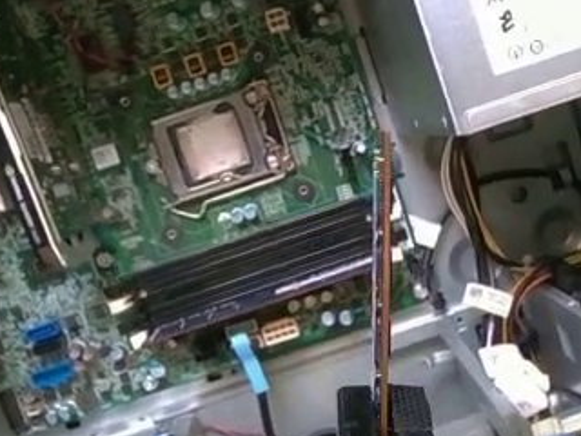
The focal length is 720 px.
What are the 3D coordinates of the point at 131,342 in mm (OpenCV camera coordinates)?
(-82, 64, 379)

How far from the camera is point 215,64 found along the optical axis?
1.254 ft

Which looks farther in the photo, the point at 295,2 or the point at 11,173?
the point at 295,2

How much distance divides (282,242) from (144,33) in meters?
0.133

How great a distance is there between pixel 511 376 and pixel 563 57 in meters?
0.126

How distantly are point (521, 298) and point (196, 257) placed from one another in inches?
6.77

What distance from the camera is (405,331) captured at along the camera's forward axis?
1.329 feet

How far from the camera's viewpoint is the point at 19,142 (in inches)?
12.54

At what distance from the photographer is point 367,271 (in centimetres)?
39.3

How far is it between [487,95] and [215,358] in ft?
0.745

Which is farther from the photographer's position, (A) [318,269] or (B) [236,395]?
(B) [236,395]

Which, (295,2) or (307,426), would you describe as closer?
(295,2)

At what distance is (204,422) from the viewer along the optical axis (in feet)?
1.388

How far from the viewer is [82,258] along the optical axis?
1.154 ft

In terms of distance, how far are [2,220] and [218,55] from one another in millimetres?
147

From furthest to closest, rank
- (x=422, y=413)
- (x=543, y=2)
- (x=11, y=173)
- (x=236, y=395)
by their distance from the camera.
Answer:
1. (x=236, y=395)
2. (x=11, y=173)
3. (x=543, y=2)
4. (x=422, y=413)

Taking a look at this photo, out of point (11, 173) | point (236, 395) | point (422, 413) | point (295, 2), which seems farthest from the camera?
point (236, 395)

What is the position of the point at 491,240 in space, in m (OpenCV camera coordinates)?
(0.111, 0.012, 0.393)

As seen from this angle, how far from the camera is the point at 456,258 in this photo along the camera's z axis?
405 mm

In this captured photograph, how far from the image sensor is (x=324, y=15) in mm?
378

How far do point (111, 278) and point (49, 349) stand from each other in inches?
1.99

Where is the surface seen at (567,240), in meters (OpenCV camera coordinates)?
(0.158, 0.013, 0.403)

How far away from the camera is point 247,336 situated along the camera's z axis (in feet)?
1.260
